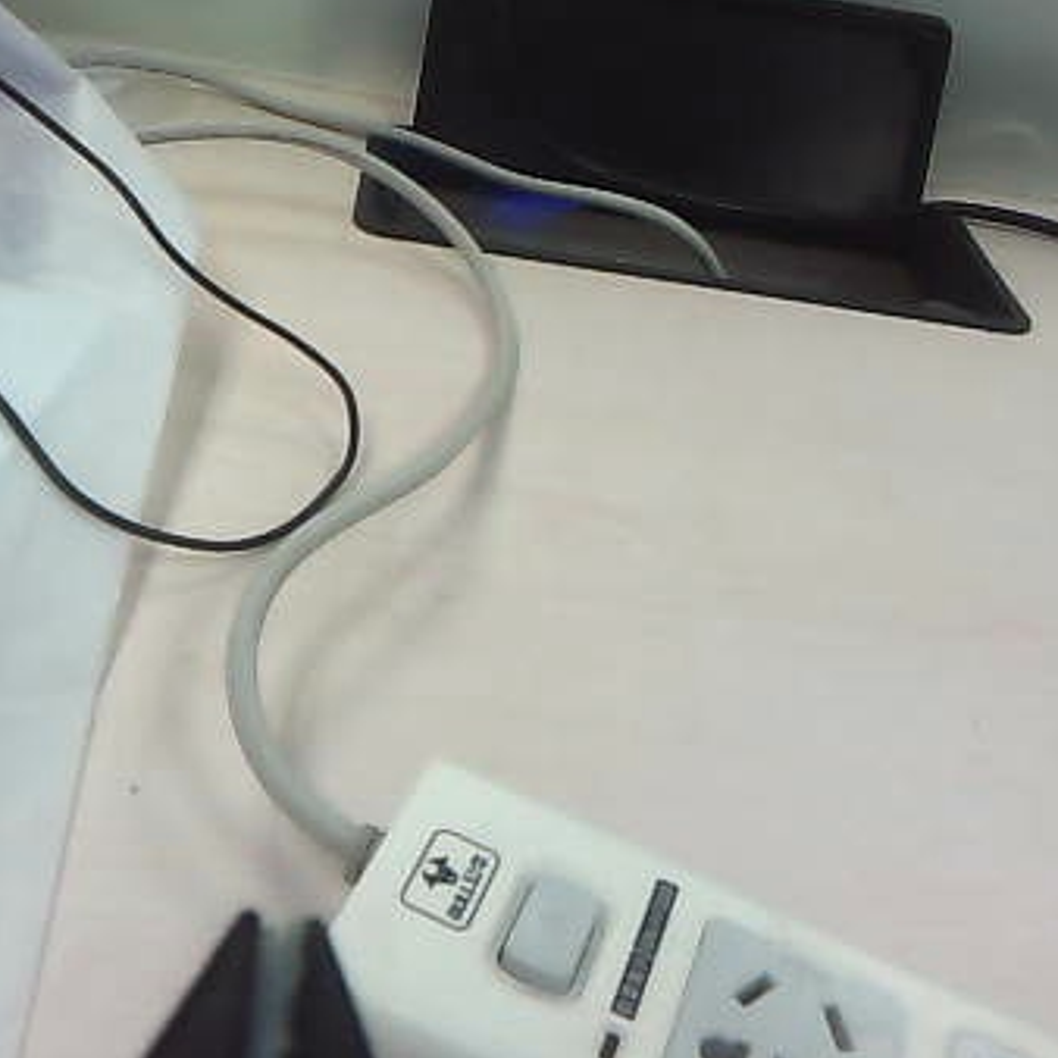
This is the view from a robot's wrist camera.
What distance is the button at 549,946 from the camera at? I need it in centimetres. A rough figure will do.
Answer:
23 cm
